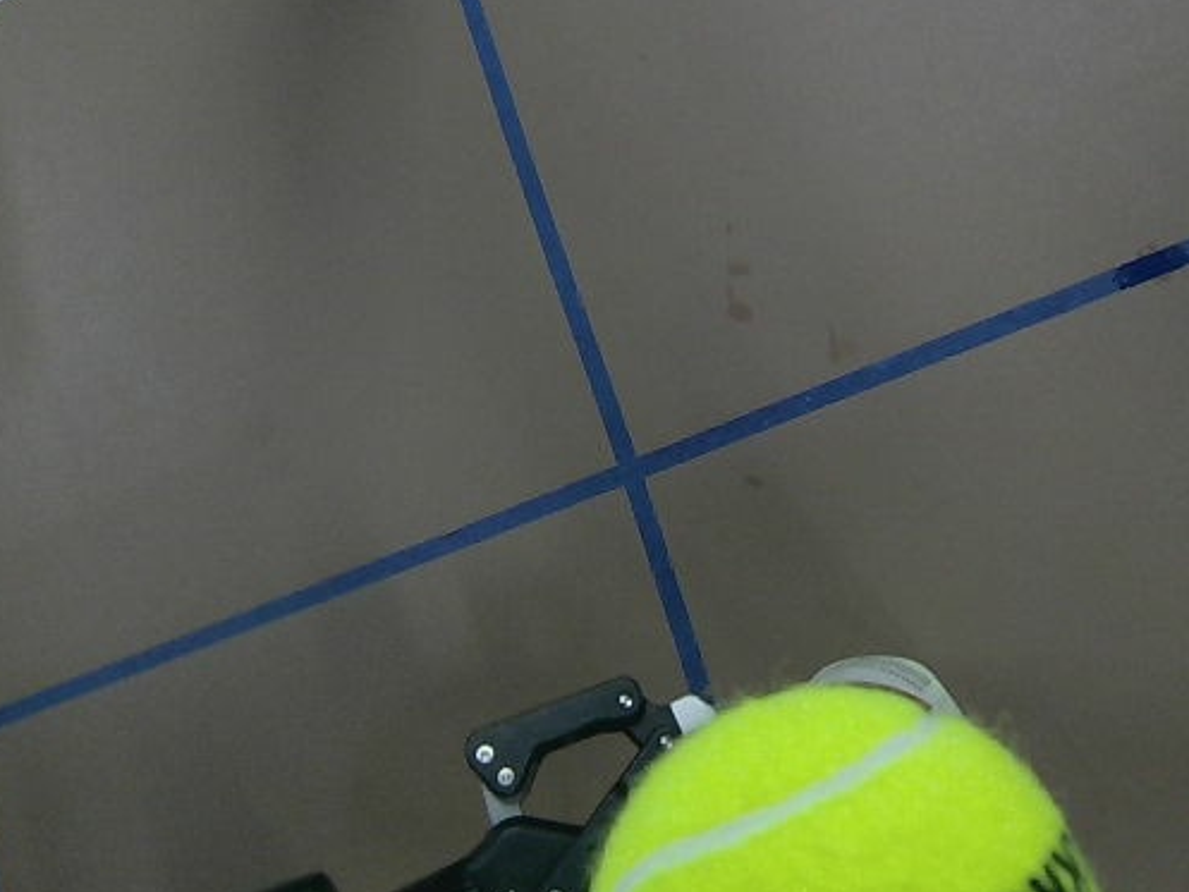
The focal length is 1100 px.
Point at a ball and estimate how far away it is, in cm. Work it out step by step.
Position in the image: (831, 814)
Opposite edges: (620, 814), (1061, 814)
Size in pixels = 1061 - 620 = 441 px
Physical size ≈ 5.8 cm
Depth = focal length × physical size / size in pixels = 1100 × 5.8 / 441 = 14.5 cm
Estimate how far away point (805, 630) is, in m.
0.453
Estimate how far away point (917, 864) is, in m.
0.128
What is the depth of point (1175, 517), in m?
0.426
